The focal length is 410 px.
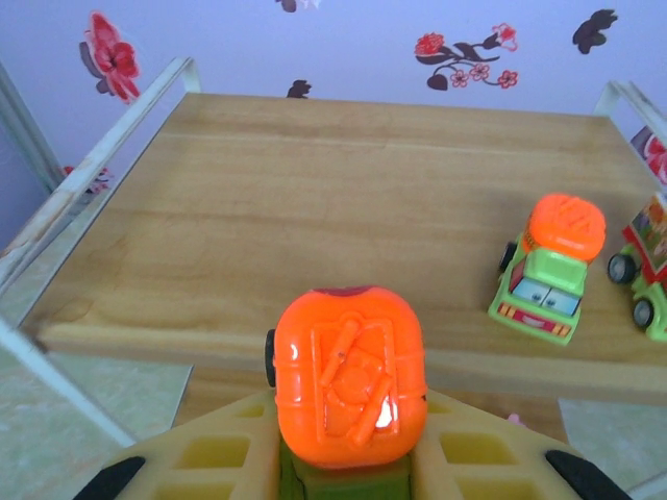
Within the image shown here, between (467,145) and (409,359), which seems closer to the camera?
(409,359)

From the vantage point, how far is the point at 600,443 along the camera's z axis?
0.446 meters

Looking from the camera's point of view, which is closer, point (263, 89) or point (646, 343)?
point (646, 343)

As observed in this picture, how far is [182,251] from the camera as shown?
0.597 feet

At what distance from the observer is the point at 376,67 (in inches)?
18.99

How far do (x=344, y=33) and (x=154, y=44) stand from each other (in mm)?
252

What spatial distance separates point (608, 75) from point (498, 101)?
0.112 metres

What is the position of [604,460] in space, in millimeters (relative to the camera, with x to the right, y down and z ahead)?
(290, 227, 434)

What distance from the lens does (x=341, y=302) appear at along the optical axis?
0.064m

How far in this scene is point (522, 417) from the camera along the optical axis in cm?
30.4

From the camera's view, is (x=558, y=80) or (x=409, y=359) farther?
(x=558, y=80)

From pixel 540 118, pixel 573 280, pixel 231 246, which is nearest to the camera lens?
pixel 573 280

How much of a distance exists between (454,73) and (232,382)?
408 millimetres

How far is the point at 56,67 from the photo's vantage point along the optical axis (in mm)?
576

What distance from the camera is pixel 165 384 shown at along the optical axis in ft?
1.586

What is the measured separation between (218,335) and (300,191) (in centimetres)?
9.0

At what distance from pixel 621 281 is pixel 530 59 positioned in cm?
36.5

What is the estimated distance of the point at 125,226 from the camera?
7.58 inches

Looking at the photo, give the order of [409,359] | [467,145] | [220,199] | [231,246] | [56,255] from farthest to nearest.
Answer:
1. [56,255]
2. [467,145]
3. [220,199]
4. [231,246]
5. [409,359]

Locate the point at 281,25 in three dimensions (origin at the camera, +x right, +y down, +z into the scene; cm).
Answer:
(-6.4, -26.4, 47.1)

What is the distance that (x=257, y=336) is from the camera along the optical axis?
15.3 centimetres

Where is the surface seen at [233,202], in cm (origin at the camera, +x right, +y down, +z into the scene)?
(-5.2, -2.4, 20.5)

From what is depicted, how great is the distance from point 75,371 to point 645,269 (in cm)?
57.2
